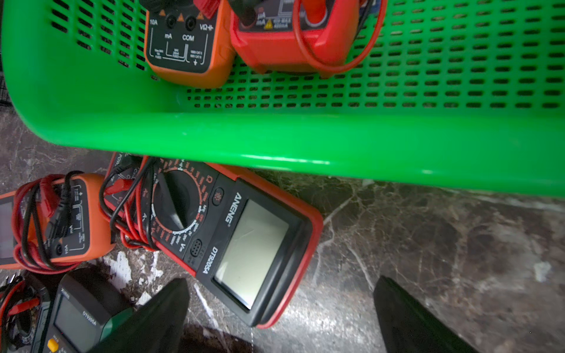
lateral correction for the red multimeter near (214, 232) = left
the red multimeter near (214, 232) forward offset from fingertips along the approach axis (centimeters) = 5
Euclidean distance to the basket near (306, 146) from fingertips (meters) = 0.07
